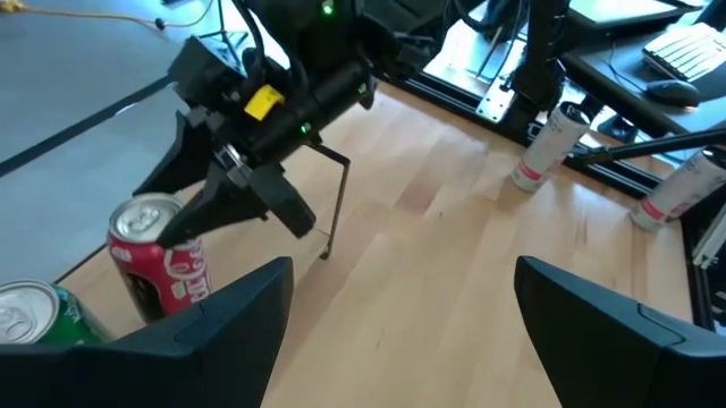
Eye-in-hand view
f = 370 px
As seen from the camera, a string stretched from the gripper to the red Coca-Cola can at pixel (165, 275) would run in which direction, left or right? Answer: Left
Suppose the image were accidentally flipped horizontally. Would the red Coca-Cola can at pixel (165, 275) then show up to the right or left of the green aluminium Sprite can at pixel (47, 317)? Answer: Left
